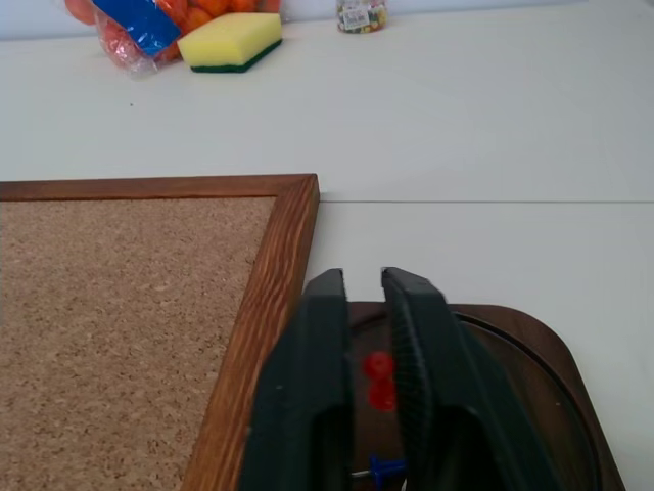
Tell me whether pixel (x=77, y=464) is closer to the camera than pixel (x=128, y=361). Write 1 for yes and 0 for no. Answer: 1
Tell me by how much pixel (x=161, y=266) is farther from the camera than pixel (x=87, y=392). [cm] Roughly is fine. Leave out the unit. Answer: 4
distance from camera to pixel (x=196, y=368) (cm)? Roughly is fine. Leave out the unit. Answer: 14
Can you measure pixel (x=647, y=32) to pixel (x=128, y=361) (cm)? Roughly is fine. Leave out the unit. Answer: 47
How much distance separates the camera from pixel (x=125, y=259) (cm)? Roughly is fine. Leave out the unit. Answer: 18
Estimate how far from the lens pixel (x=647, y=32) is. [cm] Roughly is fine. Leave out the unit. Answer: 35
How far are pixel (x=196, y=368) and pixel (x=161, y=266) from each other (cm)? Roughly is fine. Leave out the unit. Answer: 6
